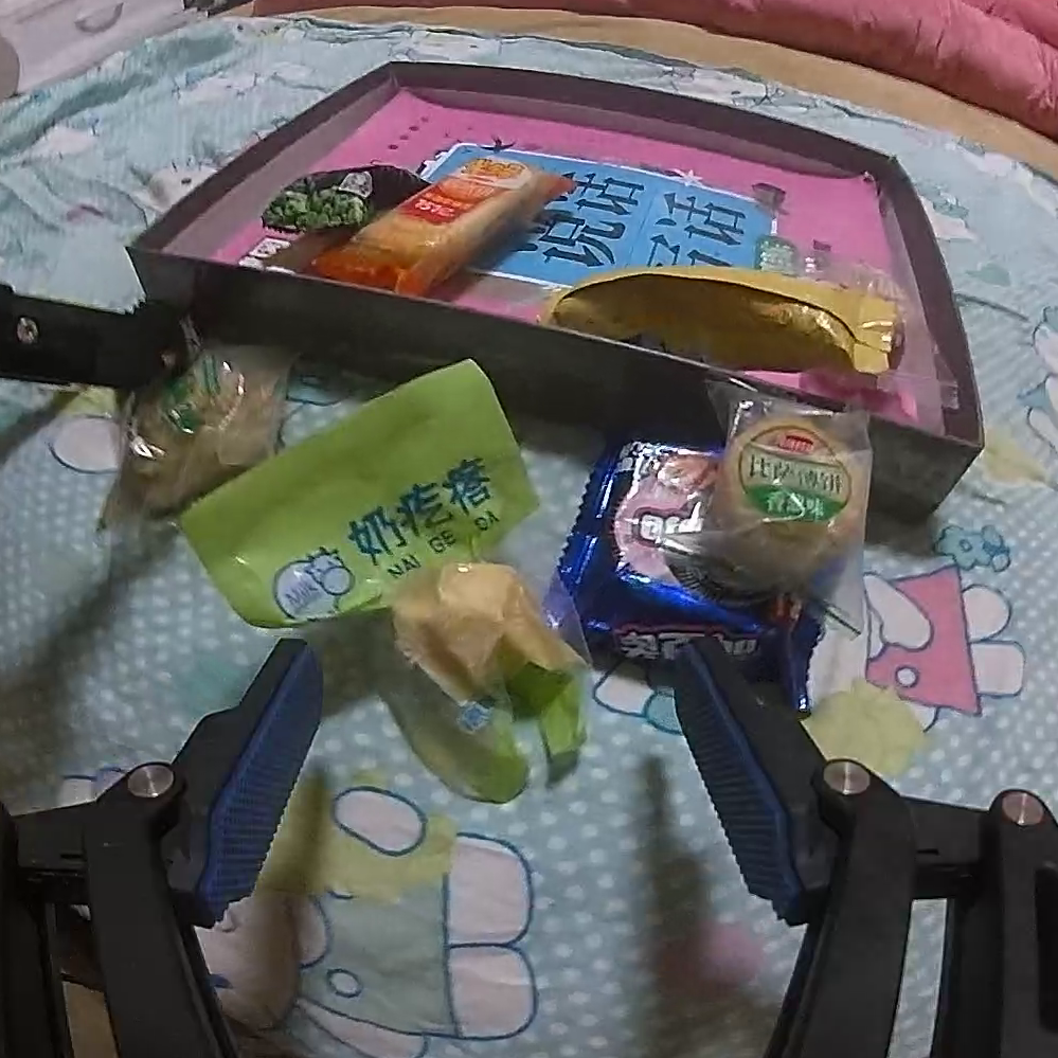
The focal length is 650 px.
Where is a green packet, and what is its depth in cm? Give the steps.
Location: (418, 481)
Edge pixels: (214, 584), (513, 435)
Size in pixels = √((513 - 214)² + (584 - 435)²) = 334 px
Real size ≈ 7.8 cm
Distance = focal length × real size / size in pixels = 650 × 7.8 / 334 = 15.2 cm
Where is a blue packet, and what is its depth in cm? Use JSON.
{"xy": [643, 601], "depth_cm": 14.6}
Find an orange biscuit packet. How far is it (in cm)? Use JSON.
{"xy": [413, 247], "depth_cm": 21.2}
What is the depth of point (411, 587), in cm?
14.0
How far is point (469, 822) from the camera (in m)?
0.131
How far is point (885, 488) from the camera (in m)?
0.171
